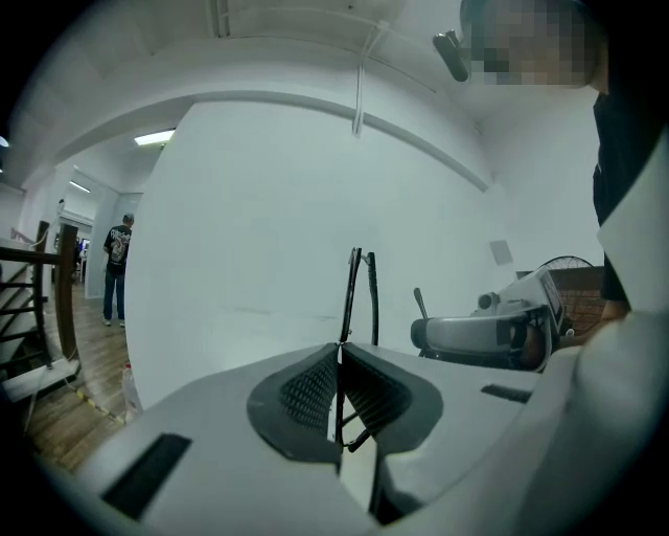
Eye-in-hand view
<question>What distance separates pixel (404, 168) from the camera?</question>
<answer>About 80.0 centimeters</answer>
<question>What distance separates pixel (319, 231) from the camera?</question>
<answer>About 65.0 centimeters</answer>
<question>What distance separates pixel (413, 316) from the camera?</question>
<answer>About 74.4 centimeters</answer>
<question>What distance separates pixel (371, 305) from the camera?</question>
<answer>About 68.8 centimeters</answer>
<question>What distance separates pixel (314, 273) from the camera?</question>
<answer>About 63.5 centimeters</answer>
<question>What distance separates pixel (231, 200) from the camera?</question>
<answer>About 56.4 centimeters</answer>
